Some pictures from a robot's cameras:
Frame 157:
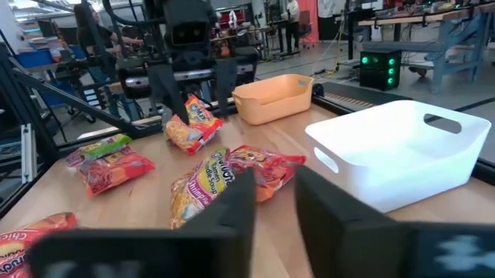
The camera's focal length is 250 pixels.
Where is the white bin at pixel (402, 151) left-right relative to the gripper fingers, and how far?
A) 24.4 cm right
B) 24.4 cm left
A
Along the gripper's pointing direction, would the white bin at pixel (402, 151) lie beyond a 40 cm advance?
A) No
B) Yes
A
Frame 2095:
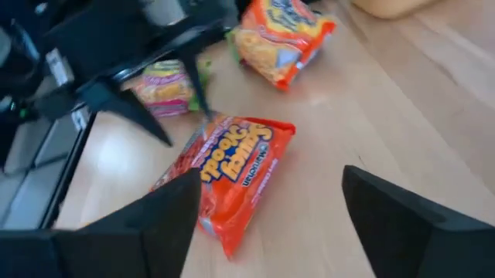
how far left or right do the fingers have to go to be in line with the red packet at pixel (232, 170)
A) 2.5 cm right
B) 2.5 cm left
B
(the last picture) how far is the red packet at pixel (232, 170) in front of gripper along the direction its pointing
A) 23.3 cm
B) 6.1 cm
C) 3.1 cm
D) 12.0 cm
D
